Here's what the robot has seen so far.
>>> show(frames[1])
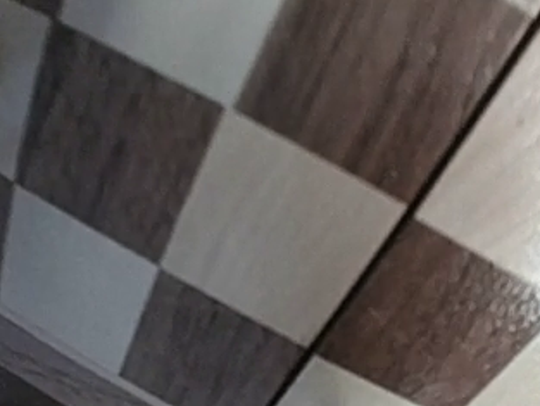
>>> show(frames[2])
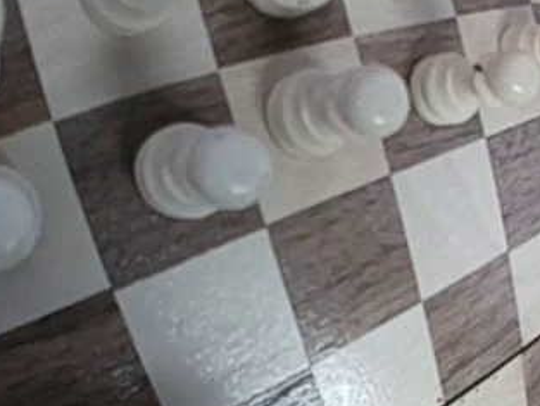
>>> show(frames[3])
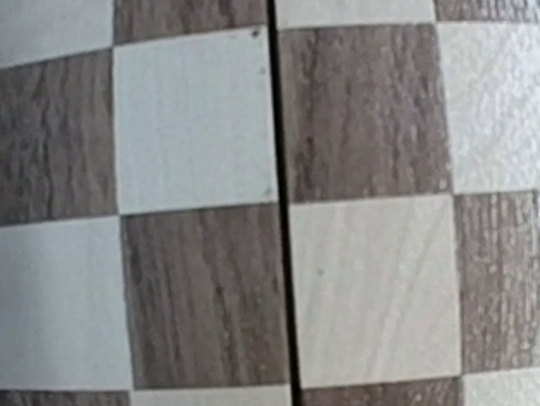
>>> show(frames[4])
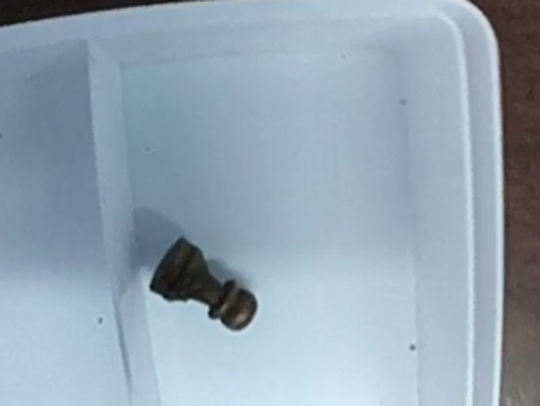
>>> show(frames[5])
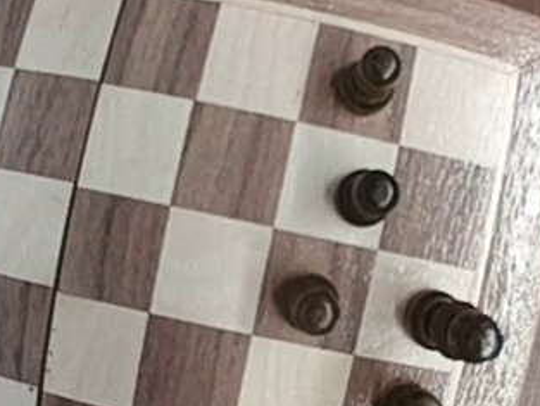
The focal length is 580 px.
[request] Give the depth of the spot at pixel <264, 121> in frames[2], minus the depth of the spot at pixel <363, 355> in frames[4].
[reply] -55mm
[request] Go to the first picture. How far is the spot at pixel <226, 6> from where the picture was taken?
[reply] 72mm
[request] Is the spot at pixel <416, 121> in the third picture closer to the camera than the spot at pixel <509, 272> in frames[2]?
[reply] yes
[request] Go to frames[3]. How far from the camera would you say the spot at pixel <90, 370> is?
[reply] 97mm
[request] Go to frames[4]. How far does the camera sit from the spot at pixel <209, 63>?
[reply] 153mm
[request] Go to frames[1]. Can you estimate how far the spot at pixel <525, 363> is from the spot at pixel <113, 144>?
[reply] 74mm
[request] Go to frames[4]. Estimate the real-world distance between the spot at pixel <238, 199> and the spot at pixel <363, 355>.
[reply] 57mm
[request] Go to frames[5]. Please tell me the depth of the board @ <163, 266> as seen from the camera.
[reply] 160mm
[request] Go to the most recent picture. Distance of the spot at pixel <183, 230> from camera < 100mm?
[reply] no
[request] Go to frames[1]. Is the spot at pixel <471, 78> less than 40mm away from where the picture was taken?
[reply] no
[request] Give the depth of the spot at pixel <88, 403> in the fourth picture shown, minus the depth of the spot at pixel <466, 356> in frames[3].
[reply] 65mm
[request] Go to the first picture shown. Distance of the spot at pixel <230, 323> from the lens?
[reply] 96mm
